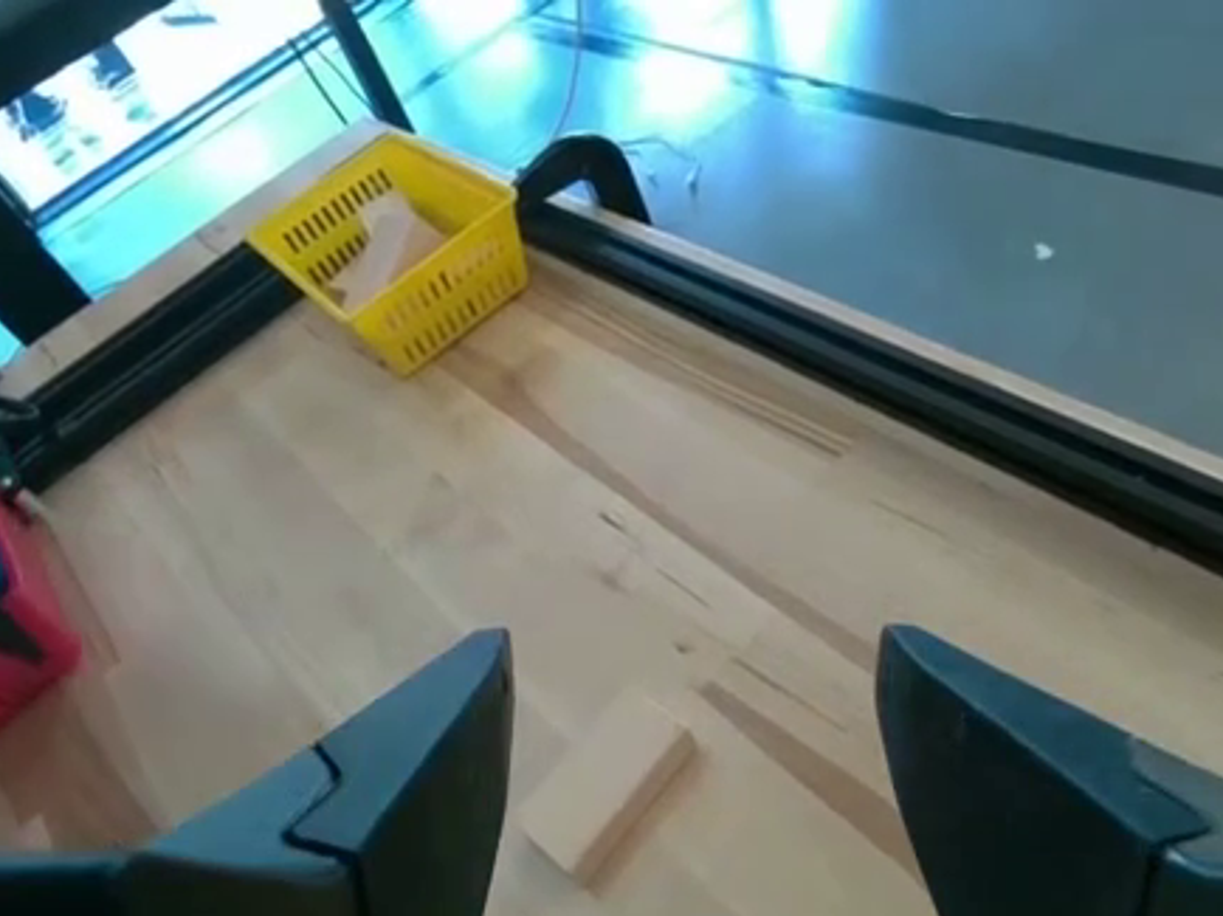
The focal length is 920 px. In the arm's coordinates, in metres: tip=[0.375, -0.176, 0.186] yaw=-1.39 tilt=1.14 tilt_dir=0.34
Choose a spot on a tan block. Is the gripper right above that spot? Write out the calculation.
Tan block: pixel (607, 799)
Spot straight below the gripper: below the picture
Gap right in the picture ≈ -0.073 m
Gap up in the picture ≈ 0.073 m
Picture right, in the arm's axes = (cos(yaw), sin(yaw)) = (cos(-1.39), sin(-1.39)) = (0.180, -0.984)
Picture up, in the arm's axes = (-sin(yaw), cos(yaw)) = (0.984, 0.180)
Move = gap right × picture right + gap up × picture up = -0.073 × (0.180, -0.984) + 0.073 × (0.984, 0.180) = (0.059, 0.085) m
Target = tip + move = (0.375, -0.176) + (0.059, 0.085) = (0.434, -0.091) m
Length of the move = √(0.059² + 0.085²) = 0.103 m
Lined up (within 0.02 m)? 0.103 ≥ 0.02, so no
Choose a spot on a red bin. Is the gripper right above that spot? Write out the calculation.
Red bin: pixel (7, 646)
Spot straight below the gripper: below the picture
Gap right in the picture ≈ -0.338 m
Gap up in the picture ≈ 0.164 m
Picture right, in the arm's axes = (cos(yaw), sin(yaw)) = (cos(-1.39), sin(-1.39)) = (0.180, -0.984)
Picture up, in the arm's axes = (-sin(yaw), cos(yaw)) = (0.984, 0.180)
Move = gap right × picture right + gap up × picture up = -0.338 × (0.180, -0.984) + 0.164 × (0.984, 0.180) = (0.101, 0.362) m
Target = tip + move = (0.375, -0.176) + (0.101, 0.362) = (0.476, 0.186) m
Length of the move = √(0.101² + 0.362²) = 0.376 m
Lined up (within 0.02 m)? 0.376 ≥ 0.02, so no
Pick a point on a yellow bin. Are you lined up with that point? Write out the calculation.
Yellow bin: pixel (398, 249)
Spot straight below the gripper: below the picture
Gap right in the picture ≈ -0.172 m
Gap up in the picture ≈ 0.366 m
Picture right, in the arm's axes = (cos(yaw), sin(yaw)) = (cos(-1.39), sin(-1.39)) = (0.180, -0.984)
Picture up, in the arm's axes = (-sin(yaw), cos(yaw)) = (0.984, 0.180)
Move = gap right × picture right + gap up × picture up = -0.172 × (0.180, -0.984) + 0.366 × (0.984, 0.180) = (0.329, 0.235) m
Target = tip + move = (0.375, -0.176) + (0.329, 0.235) = (0.704, 0.059) m
Length of the move = √(0.329² + 0.235²) = 0.404 m
Lined up (within 0.02 m)? 0.404 ≥ 0.02, so no
